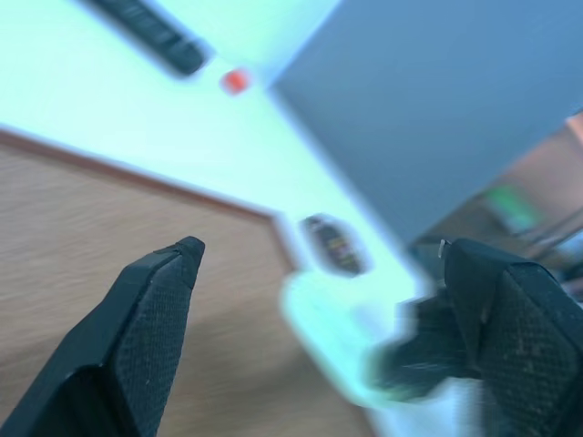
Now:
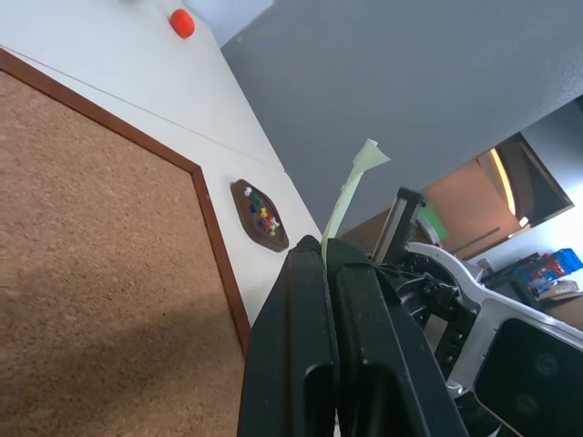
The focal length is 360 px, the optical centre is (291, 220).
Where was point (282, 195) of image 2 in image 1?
[349, 215]
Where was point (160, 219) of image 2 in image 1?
[247, 274]
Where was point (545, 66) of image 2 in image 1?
out of view
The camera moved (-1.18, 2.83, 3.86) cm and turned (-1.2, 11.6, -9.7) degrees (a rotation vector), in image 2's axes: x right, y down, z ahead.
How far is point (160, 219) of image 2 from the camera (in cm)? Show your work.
Match in image 1: (247, 274)
Lens distortion: small
With the camera's turn undone = (247, 274) rotated by (1.2, -11.6, 9.7) degrees = (162, 254)
Disparity in y = 254 − 219 = 35 px
Pixels from centre = 254 − 220 = 34 px
Depth = (focal length × move down − pixels from centre × move ahead) / disparity = (360 × 2.83 − 34 × 3.86) / 35 = (1018.8 − 131.24) / 35 = 887.56 / 35 = 25.4 cm
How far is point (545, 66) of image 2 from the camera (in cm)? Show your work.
Match in image 1: out of view, so can't triangulate
Estimated depth ≈ 68.5 cm
